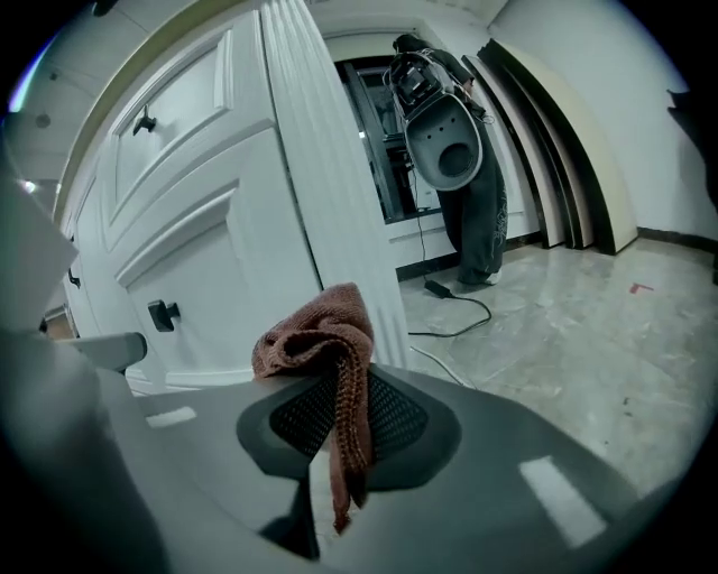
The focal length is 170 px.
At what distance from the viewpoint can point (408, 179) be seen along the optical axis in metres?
1.218

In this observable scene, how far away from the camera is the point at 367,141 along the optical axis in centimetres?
114.4

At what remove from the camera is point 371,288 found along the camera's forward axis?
0.358ft

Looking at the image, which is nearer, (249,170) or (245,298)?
(249,170)

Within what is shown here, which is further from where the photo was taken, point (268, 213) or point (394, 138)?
point (394, 138)

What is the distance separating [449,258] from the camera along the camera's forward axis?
1089 mm

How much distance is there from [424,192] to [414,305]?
950 mm

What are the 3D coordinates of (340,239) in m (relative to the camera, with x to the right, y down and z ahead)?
(-0.011, -0.026, 0.101)

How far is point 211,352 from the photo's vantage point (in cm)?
12.1

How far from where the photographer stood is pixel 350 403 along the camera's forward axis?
0.090 meters

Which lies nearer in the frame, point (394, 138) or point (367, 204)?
point (367, 204)

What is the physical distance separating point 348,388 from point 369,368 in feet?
0.059

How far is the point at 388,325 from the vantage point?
0.115 metres

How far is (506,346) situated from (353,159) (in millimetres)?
677

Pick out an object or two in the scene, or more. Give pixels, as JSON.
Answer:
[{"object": "person", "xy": [467, 190]}, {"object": "cloth", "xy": [316, 331]}]

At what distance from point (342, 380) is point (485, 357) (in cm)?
57.8

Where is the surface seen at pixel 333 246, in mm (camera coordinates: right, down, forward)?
(-16, -22, 102)

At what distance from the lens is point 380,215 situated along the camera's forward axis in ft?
0.325
